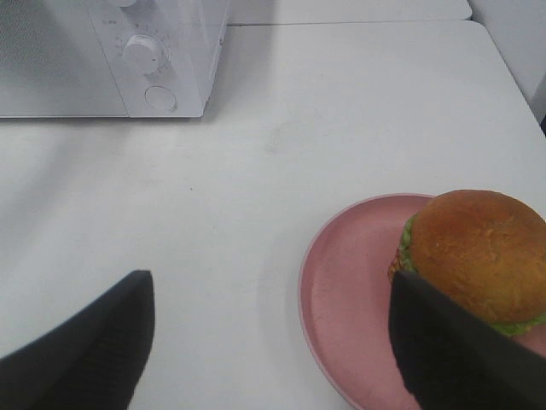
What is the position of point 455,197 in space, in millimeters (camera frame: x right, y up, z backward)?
(137, -7, -324)

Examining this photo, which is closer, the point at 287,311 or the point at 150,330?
the point at 150,330

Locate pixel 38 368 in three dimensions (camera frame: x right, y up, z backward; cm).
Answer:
(-3.8, -2.9, -6.9)

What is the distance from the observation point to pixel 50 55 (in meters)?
0.464

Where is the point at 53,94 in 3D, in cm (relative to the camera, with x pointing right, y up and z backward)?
(-25.8, 11.1, -50.4)

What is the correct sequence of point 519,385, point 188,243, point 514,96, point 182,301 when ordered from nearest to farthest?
point 519,385
point 182,301
point 188,243
point 514,96

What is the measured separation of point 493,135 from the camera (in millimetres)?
497

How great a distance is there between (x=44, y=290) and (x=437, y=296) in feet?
1.268

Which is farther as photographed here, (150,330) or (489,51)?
(489,51)

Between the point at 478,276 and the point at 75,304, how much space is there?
1.079 ft

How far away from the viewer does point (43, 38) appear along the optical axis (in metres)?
0.449

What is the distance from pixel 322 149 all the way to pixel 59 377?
443mm

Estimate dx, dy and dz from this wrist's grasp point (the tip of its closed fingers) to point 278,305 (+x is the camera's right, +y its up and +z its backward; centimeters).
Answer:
(0.4, -7.0, -24.9)

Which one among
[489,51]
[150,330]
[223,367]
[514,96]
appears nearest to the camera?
[150,330]

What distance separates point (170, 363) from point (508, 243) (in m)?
0.266

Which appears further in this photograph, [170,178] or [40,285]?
[170,178]

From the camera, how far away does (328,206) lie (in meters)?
0.438

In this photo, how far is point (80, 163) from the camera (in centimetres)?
50.0

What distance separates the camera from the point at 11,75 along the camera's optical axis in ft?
1.592

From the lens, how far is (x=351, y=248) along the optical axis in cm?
39.6

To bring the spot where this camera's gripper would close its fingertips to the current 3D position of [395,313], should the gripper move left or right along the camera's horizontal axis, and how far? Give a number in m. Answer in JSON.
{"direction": "right", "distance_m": 0.033}

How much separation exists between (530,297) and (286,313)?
0.181 metres

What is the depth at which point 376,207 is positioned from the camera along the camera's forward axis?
1.338 feet

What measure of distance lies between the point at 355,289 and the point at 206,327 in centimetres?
13.1

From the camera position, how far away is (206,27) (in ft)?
1.720

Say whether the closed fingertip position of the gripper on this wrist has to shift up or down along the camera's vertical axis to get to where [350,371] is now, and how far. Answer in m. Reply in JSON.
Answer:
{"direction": "down", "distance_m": 0.108}

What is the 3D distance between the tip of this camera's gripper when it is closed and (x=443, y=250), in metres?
0.217
